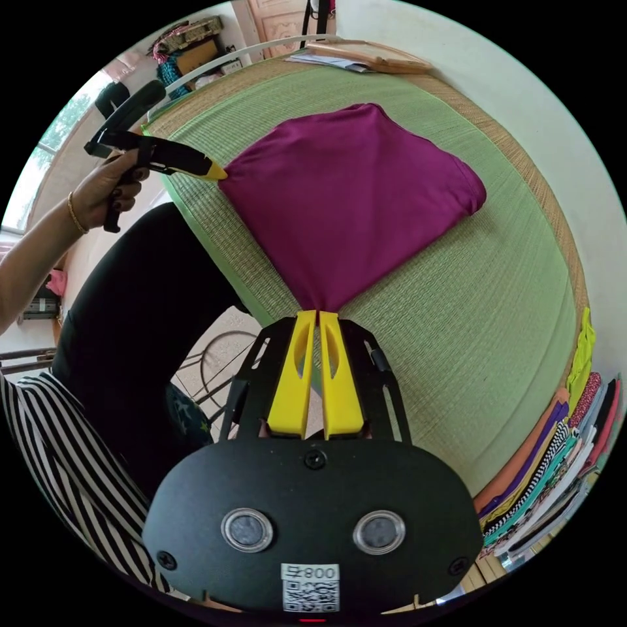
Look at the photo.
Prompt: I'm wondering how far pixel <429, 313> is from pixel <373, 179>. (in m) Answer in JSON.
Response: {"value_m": 0.218}

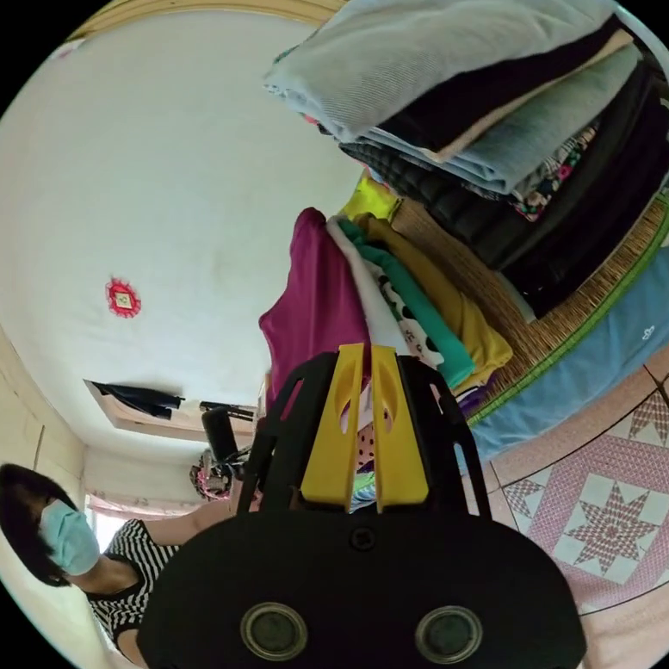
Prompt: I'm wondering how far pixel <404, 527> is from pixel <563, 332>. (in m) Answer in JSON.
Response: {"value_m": 0.346}

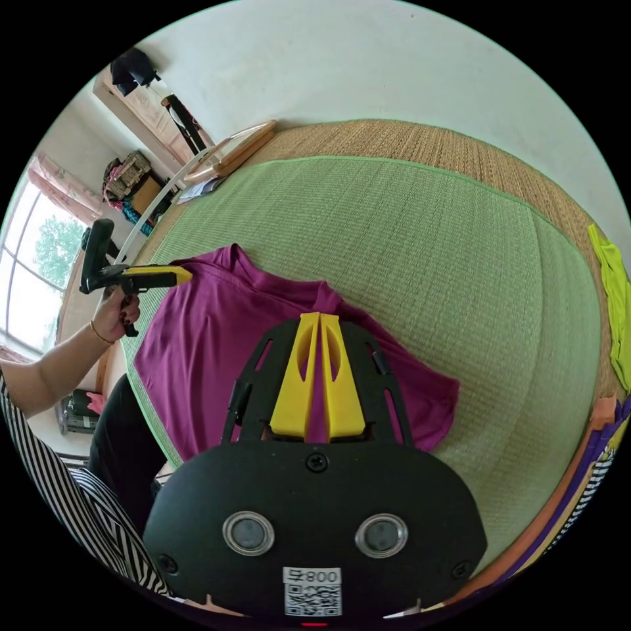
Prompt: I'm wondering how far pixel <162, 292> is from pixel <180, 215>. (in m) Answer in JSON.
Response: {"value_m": 0.431}

